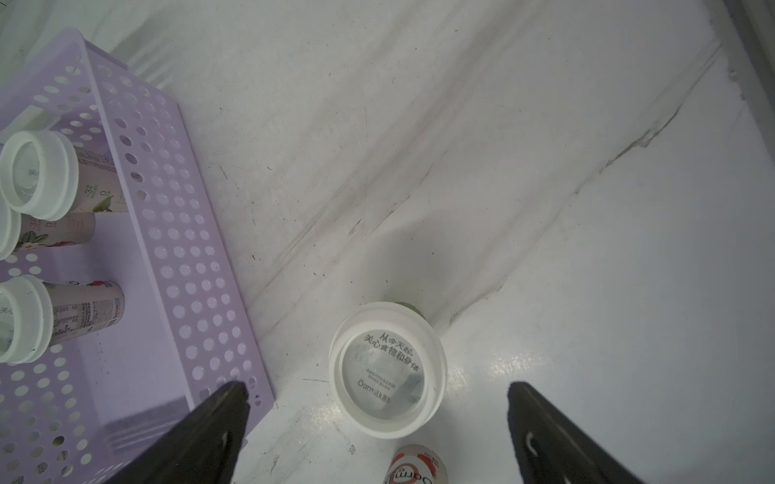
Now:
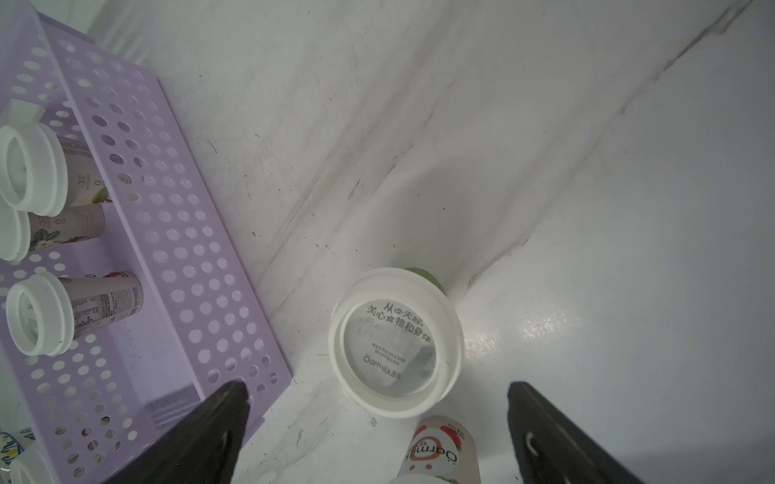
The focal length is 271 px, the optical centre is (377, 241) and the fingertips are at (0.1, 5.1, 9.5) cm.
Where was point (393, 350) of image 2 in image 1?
[385, 376]
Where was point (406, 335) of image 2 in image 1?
[397, 363]
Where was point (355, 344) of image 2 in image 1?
[352, 368]
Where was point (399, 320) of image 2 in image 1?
[392, 349]
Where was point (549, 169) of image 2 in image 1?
[520, 230]
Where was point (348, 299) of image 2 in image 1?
[350, 327]
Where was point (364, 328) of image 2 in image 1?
[360, 355]
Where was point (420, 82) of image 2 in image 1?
[420, 146]
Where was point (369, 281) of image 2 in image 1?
[369, 313]
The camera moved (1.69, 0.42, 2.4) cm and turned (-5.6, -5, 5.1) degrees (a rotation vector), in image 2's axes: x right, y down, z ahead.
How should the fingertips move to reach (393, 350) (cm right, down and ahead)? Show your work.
Same point in image 1: (385, 376)
Lens distortion: small
Corrected for the turn = (385, 376) rotated by (5.6, 5, -5.1) degrees = (418, 343)
Shift in x = 418 − 393 = 25 px
Pixels from centre = 418 − 377 = 41 px
Depth = (focal length × move right − pixels from centre × move ahead) ÷ shift = (271 × 1.69 − 41 × 2.4) ÷ 25 = (457.99 − 98.4) ÷ 25 = 359.59 ÷ 25 = 14.4 cm
Right of the camera ≈ 0.9 cm
Down from the camera ≈ 5.4 cm
From the fingertips = (right, down, depth) − fingertips = (0.9, 5.4, 14.4) − (0.1, 5.1, 9.5) = (0.8, 0.3, 4.9) cm
If I closed now, would that point be between the fingertips? no
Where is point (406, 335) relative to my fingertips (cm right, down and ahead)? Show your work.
Same point in image 1: (397, 363)
Lens distortion: small
Corrected for the turn = (397, 363) rotated by (5.6, 5, -5.1) degrees = (429, 330)
Shift in x = 429 − 406 = 23 px
Pixels from centre = 429 − 377 = 52 px
Depth = (focal length × move right − pixels from centre × move ahead) ÷ shift = (271 × 1.69 − 52 × 2.4) ÷ 23 = (457.99 − 124.8) ÷ 23 = 333.19 ÷ 23 = 14.5 cm
Right of the camera ≈ 1.6 cm
Down from the camera ≈ 4.7 cm
From the fingertips = (right, down, depth) − fingertips = (1.6, 4.7, 14.5) − (0.1, 5.1, 9.5) = (1.5, -0.4, 5.0) cm
If I closed now, would that point be between the fingertips? no
